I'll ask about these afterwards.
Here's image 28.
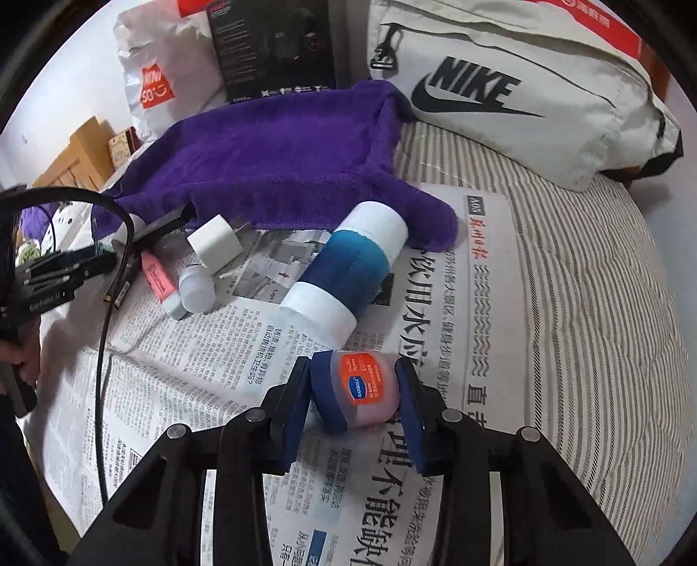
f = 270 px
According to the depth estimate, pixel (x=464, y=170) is 21.2 cm from the camera.
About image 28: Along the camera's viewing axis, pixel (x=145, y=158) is 24.6 cm out.
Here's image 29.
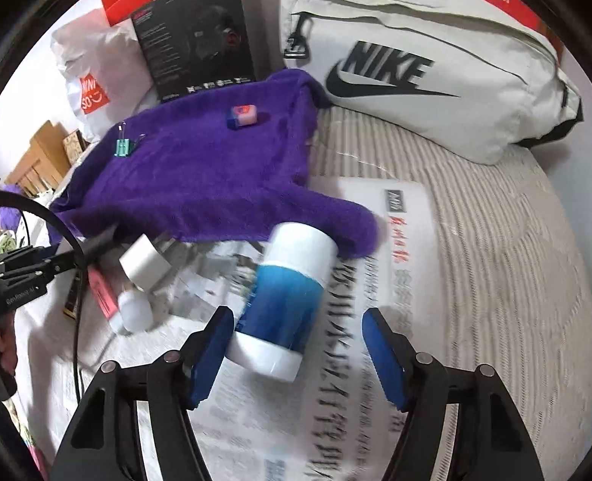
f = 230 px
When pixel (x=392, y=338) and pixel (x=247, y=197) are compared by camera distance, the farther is pixel (x=247, y=197).
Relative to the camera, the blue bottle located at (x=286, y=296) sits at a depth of 10.3 cm.
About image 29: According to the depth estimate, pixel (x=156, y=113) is 26.7 cm from the camera.
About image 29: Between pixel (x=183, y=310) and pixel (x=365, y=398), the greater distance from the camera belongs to pixel (x=183, y=310).
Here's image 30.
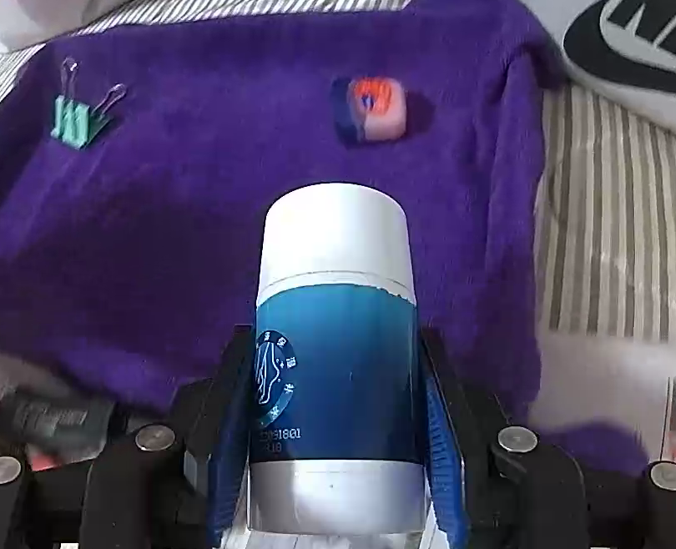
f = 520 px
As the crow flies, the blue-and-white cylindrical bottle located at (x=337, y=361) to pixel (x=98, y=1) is 42.7 cm.
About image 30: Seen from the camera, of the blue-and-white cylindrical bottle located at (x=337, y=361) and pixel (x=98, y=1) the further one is pixel (x=98, y=1).
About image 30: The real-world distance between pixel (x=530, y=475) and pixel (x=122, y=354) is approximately 15.1 cm.
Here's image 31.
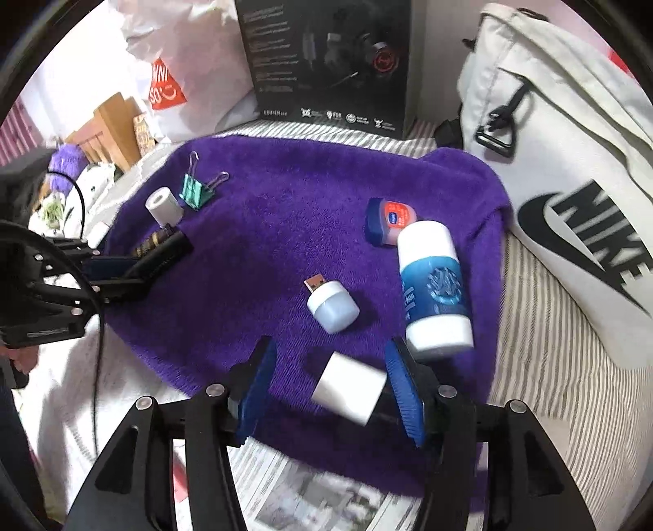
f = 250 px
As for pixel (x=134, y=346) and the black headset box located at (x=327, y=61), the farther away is the black headset box located at (x=327, y=61).
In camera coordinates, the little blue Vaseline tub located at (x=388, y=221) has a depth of 16.1 cm.
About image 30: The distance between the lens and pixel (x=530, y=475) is 7.0 cm.
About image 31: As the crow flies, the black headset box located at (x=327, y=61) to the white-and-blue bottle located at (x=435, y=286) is 26.2 cm.
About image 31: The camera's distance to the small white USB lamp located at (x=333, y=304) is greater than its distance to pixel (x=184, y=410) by 6.5 cm.
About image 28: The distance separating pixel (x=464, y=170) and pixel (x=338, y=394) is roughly 21.9 cm.
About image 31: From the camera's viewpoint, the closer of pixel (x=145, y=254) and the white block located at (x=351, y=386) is the white block located at (x=351, y=386).
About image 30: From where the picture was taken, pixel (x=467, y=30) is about 22.8 cm away.
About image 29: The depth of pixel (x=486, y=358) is 9.5 cm.
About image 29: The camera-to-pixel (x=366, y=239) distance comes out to 13.7 cm.
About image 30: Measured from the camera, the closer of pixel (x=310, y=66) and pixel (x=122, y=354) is pixel (x=122, y=354).
